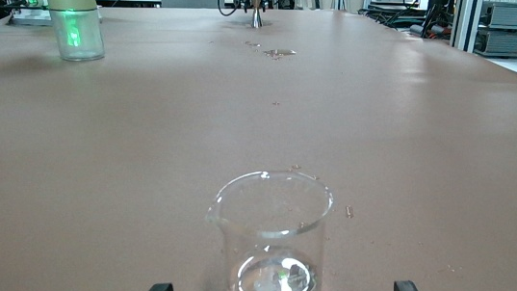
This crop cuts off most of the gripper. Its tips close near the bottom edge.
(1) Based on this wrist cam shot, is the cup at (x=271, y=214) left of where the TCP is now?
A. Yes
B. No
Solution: A. Yes
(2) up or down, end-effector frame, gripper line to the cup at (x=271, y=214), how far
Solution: up: 0.008 m
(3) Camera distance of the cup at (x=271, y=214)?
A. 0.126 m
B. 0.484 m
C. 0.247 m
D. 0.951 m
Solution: C. 0.247 m
